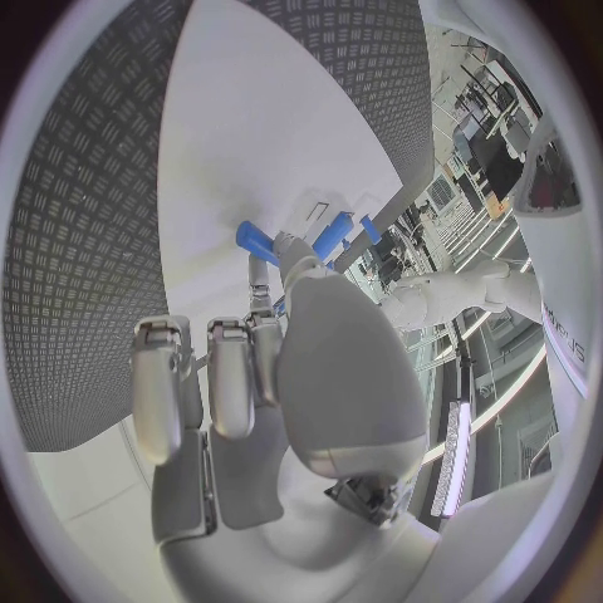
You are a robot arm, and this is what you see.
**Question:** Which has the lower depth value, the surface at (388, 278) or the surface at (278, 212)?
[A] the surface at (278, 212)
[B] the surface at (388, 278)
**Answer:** [A] the surface at (278, 212)

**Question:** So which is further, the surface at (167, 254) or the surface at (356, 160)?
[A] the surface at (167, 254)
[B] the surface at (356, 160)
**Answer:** [B] the surface at (356, 160)

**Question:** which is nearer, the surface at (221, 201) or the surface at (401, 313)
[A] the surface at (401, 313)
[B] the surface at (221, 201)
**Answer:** [B] the surface at (221, 201)

